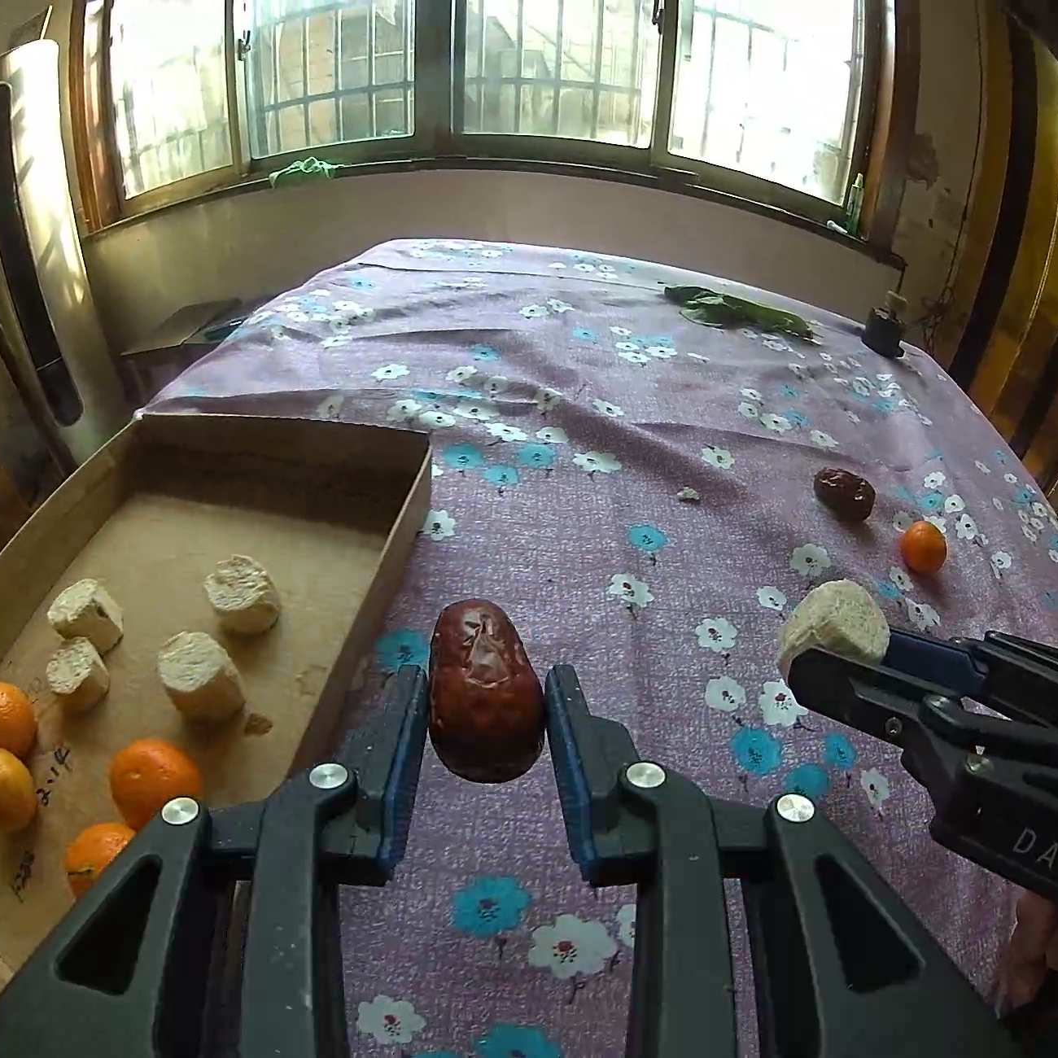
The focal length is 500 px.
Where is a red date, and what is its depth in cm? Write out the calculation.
Pixel: (486, 696)
Edge pixels: (430, 690), (541, 690)
Span in pixels = 541 - 430 = 111 px
True span: about 2.6 cm
Distance = focal length * true span / span in pixels = 500 * 2.6 / 111 = 11.7 cm
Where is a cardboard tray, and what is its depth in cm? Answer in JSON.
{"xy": [327, 504], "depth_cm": 24.7}
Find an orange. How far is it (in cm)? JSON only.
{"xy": [151, 773], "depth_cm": 11.9}
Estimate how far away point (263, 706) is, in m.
0.17
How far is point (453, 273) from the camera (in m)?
0.53
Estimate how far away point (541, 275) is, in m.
0.53
